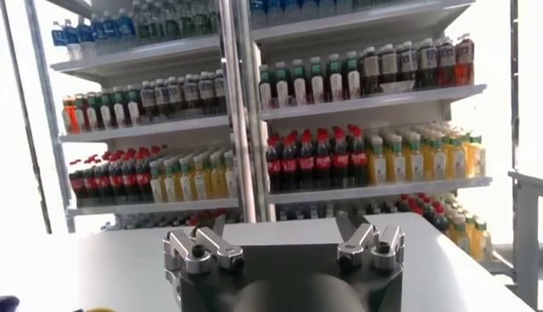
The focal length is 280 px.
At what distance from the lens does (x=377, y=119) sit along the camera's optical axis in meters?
1.448

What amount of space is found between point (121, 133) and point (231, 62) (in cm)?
64.9

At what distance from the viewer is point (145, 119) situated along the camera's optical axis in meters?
1.313

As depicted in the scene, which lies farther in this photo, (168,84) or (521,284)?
(168,84)

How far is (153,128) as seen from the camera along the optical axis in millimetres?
1257

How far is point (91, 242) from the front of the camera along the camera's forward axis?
2.257 feet

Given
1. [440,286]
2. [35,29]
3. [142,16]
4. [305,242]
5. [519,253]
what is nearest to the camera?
[440,286]

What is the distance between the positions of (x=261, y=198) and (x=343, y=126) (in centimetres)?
60.0

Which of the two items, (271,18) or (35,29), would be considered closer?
(271,18)

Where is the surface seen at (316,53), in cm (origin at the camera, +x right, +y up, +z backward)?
(21.5, 53.6, -142.5)

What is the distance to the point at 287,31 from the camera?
1148 millimetres

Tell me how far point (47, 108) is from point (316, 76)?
6.172 feet

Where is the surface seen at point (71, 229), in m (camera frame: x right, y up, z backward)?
(-1.511, -0.521, -2.077)

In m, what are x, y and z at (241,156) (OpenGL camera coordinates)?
(-0.128, 0.012, -1.087)

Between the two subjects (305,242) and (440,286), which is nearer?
(440,286)

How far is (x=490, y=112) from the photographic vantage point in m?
1.317

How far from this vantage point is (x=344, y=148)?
1.143m

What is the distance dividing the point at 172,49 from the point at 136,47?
0.181 m

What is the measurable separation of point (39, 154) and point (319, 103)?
6.735ft

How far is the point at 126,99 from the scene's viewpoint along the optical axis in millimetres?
1306

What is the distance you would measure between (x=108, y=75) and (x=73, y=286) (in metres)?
1.398

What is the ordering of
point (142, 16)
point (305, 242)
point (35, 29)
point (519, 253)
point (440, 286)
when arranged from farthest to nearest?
point (35, 29) > point (142, 16) > point (519, 253) > point (305, 242) > point (440, 286)

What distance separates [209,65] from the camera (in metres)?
1.464
